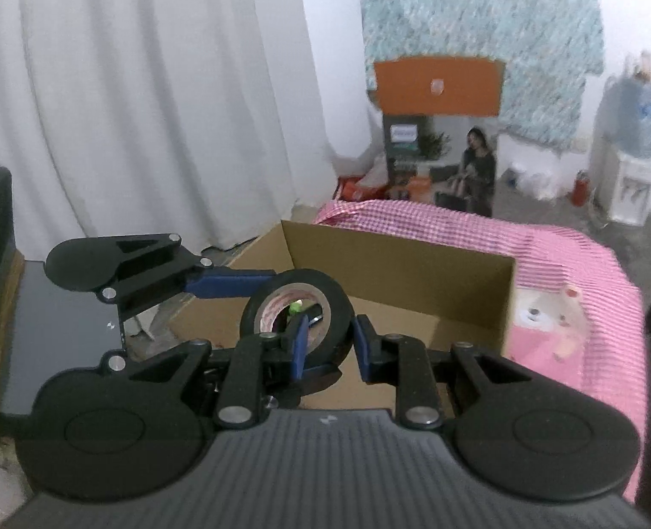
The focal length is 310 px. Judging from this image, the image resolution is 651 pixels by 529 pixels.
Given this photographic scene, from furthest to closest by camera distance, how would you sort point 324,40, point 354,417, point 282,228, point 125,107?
1. point 324,40
2. point 125,107
3. point 282,228
4. point 354,417

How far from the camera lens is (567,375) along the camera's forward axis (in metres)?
0.28

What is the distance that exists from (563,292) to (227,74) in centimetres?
145.5

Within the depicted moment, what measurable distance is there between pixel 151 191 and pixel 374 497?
1.32 m

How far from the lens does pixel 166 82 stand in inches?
38.99

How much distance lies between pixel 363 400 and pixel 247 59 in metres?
1.49

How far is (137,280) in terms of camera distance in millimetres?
144

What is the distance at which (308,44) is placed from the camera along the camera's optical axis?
47.47 inches

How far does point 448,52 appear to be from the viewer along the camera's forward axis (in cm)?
136.3

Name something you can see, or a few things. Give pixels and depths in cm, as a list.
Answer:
- open cardboard box [401,259]: 37.8 cm

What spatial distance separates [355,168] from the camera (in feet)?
5.62

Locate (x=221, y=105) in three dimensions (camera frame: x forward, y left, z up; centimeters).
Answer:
(123.1, 46.5, 70.0)

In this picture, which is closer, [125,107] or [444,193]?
[125,107]

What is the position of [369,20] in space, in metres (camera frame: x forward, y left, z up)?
(1.465, -0.264, 1.450)

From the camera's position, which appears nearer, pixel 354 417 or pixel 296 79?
pixel 354 417

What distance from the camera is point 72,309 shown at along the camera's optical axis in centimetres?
11.0

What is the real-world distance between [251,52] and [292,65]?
0.21m

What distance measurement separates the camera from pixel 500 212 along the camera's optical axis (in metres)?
1.38
